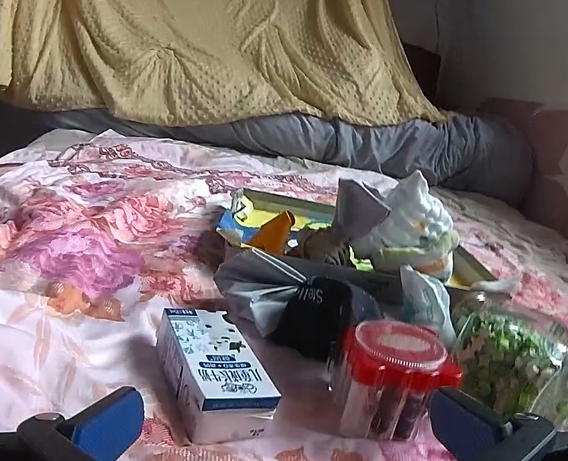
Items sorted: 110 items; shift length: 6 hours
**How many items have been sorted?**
110 items

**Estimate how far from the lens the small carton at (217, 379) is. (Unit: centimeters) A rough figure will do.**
26

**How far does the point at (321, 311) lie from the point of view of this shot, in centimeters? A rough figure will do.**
36

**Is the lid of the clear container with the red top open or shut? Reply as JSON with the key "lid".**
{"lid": "shut"}

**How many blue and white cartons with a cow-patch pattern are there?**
There is one.

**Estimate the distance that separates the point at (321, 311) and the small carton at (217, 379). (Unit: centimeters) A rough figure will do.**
13

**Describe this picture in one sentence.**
A carton, a clear container with a red lid, a black item with white lettering, a bag of something green and a box of mixed items sit on a pink floral bed cover, with a yellow cloth hanging behind.

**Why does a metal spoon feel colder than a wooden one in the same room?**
Metal conducts heat away from your hand faster than wood does.

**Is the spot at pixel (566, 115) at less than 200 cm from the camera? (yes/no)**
yes

